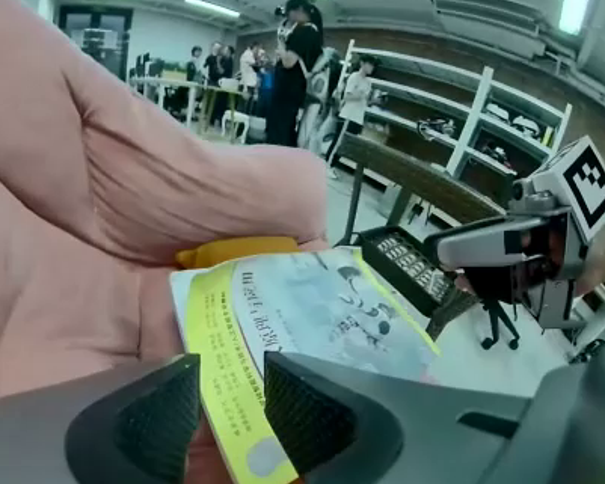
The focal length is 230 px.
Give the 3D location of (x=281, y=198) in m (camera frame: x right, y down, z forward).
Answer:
(-0.030, -0.066, 0.338)

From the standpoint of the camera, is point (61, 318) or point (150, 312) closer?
point (61, 318)

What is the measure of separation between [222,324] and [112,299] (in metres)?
0.128

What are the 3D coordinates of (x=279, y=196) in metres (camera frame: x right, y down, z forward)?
(-0.032, -0.067, 0.335)

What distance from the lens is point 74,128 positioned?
14.4cm

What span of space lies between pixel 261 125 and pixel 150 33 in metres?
3.985

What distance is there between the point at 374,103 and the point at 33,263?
391.7 centimetres

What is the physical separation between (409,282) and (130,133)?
0.797 m

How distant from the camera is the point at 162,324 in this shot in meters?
0.212

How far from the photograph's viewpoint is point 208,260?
0.269 metres

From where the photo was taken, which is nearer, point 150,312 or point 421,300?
point 150,312

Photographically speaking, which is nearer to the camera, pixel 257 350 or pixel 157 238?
pixel 257 350

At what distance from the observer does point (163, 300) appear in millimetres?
233

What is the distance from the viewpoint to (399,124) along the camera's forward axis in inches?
119.51

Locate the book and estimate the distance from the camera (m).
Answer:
(314, 302), 0.243 m

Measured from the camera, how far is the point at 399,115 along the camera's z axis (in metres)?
3.266

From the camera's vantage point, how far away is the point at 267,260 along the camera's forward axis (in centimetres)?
24.9

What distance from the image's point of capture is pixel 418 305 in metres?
0.713
